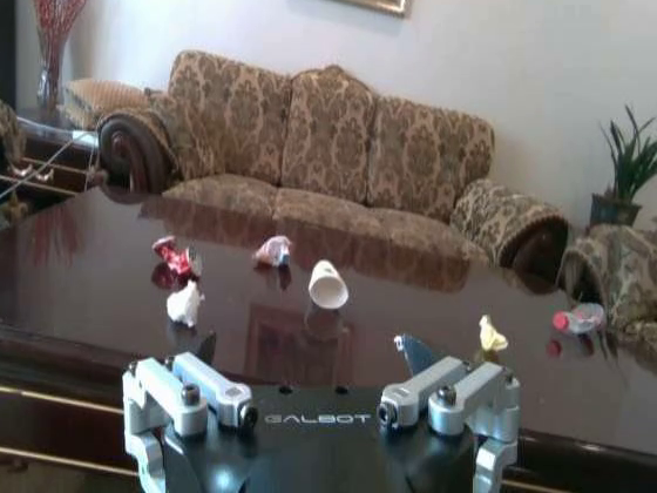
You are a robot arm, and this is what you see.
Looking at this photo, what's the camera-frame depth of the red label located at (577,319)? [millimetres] 992 mm.
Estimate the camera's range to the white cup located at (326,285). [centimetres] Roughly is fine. 86 cm.
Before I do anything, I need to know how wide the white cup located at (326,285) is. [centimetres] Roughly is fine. 8 cm.
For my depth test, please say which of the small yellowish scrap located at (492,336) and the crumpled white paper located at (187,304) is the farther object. The small yellowish scrap.
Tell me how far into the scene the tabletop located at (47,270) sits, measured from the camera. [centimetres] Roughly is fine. 76 cm.
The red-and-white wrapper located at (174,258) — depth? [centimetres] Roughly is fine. 87 cm.
